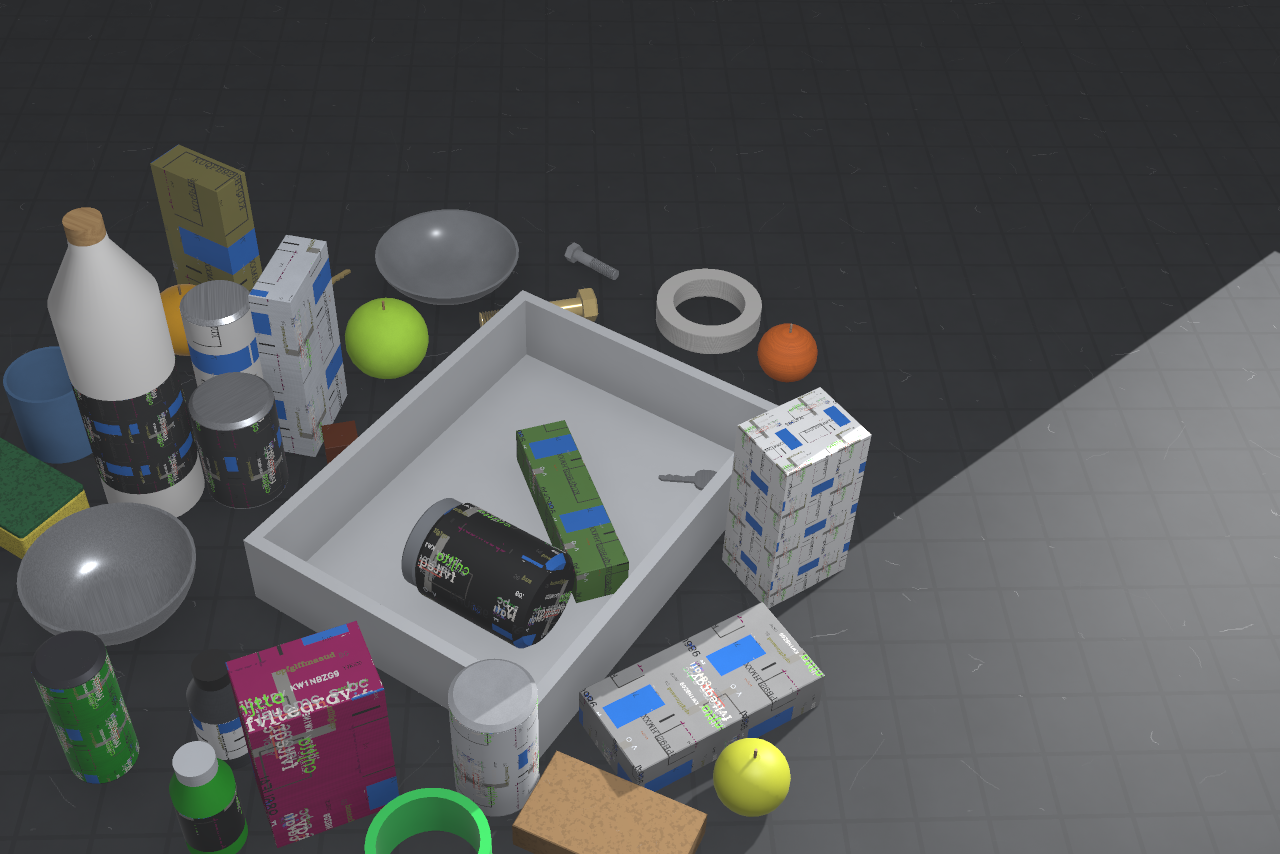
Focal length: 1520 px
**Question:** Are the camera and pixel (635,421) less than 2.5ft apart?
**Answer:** Nope

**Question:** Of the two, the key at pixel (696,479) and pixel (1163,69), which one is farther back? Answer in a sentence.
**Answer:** The farther one is pixel (1163,69).

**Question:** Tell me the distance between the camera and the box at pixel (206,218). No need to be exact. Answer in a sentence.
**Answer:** It's about 5ft away.

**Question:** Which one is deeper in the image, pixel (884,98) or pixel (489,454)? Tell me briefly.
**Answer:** Pixel (884,98), I'd say.

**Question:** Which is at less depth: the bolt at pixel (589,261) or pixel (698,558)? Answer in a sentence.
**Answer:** It looks like pixel (698,558) is nearer.

